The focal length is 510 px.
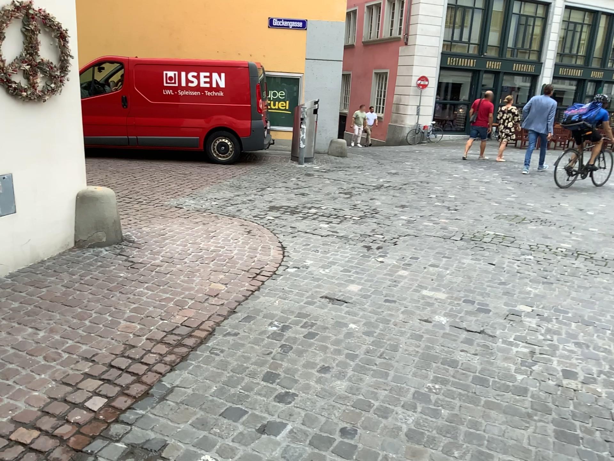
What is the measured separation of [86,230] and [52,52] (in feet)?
4.72

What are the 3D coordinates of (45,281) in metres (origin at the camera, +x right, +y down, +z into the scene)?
(-1.85, 0.36, 3.68)

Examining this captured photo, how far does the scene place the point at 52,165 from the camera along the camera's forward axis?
13.3 ft

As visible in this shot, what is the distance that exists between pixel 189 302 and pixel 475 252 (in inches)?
109

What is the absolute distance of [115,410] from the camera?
2.37m

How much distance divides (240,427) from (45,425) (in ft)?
2.79

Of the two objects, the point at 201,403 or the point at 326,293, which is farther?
the point at 326,293

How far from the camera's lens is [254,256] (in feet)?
14.9

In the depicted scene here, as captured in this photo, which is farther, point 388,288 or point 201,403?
point 388,288

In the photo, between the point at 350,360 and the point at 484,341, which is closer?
the point at 350,360

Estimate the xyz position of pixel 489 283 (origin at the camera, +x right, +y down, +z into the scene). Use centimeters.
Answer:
(149, 42, 405)

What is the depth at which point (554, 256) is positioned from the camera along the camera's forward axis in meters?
4.79

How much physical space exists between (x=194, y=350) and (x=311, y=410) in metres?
0.88

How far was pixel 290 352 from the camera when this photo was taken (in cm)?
292

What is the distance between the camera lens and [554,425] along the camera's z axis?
91.9 inches

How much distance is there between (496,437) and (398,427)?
0.42 meters

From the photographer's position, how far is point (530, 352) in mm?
2961

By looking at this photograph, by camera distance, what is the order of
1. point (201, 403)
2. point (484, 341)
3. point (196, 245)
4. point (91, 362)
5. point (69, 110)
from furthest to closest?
point (196, 245) > point (69, 110) > point (484, 341) > point (91, 362) > point (201, 403)

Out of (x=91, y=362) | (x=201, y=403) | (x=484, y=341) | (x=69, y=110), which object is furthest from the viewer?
(x=69, y=110)

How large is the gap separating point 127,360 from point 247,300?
1.06 meters

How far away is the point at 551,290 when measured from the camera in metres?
3.95

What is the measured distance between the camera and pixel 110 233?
448 centimetres

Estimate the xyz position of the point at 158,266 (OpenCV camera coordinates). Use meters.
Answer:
(-1.16, 0.29, 4.12)
